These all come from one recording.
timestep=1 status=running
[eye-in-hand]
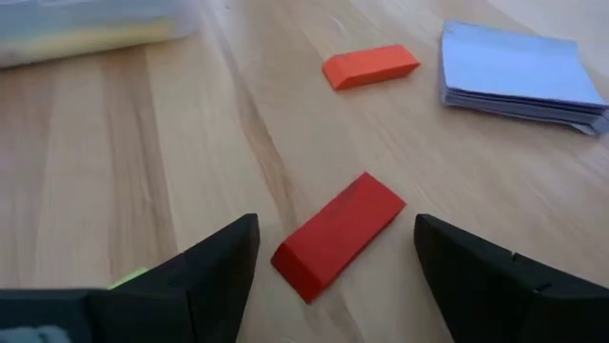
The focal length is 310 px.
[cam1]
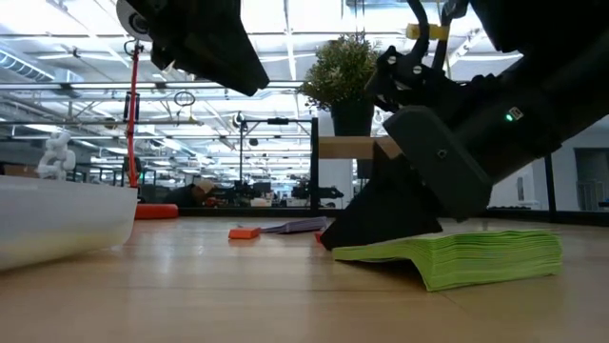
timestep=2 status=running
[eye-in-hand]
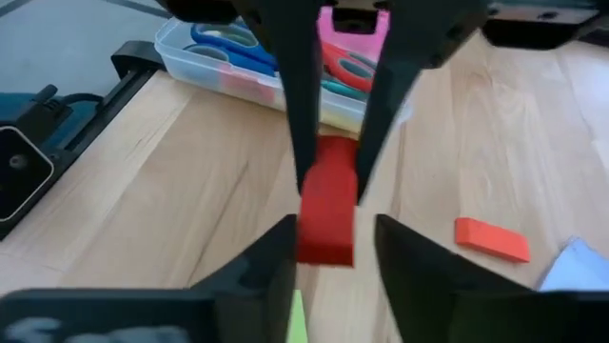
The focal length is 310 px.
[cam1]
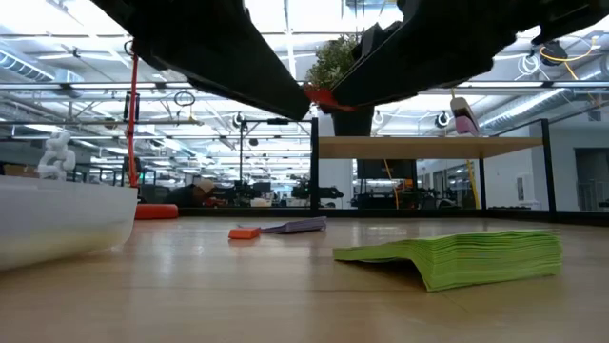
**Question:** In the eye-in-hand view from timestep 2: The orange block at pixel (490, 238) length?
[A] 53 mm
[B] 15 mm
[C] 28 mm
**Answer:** A

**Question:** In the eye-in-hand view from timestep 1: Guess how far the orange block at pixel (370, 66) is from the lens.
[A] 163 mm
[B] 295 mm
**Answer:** A

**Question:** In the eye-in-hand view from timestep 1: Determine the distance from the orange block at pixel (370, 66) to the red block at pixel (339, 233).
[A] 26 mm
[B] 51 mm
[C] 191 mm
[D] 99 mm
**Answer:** D

